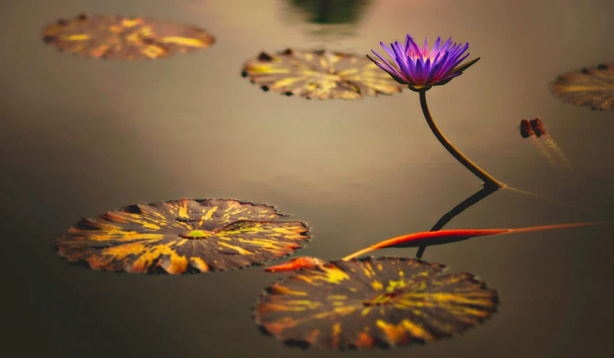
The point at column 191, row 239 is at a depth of 116.9 centimetres.
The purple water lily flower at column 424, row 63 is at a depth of 125.6 centimetres.
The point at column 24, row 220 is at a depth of 123.2 centimetres.
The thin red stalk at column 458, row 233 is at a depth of 122.3 centimetres.
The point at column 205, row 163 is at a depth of 138.8 centimetres.
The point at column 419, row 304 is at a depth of 106.9 centimetres.
